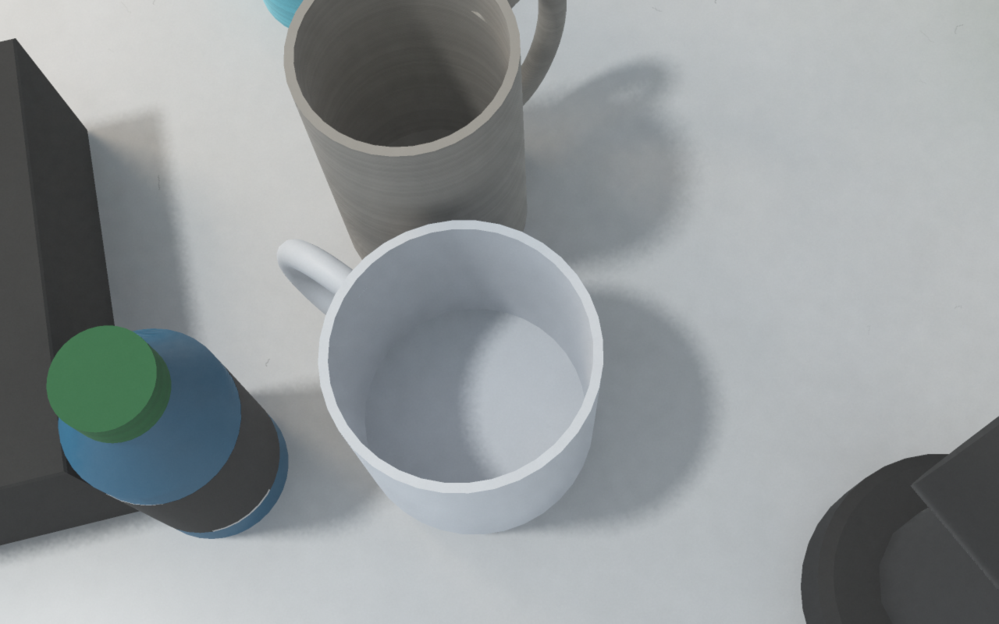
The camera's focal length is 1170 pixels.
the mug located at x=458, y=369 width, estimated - 9 centimeters.
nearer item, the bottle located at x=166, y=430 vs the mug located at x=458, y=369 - The bottle.
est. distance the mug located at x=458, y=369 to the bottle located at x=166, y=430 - 13 centimeters.
